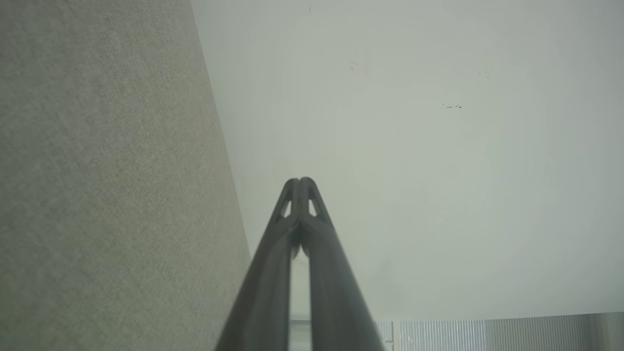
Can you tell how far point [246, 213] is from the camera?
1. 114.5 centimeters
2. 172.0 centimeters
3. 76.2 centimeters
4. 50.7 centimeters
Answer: 3
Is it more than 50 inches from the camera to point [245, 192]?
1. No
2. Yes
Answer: 1
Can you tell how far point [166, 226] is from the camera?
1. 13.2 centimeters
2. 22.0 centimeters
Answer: 2
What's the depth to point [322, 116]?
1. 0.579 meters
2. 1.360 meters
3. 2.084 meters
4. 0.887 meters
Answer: 1
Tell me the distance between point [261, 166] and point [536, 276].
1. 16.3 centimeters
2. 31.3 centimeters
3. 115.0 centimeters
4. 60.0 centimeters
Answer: 3
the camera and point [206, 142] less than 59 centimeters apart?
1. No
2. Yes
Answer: 2
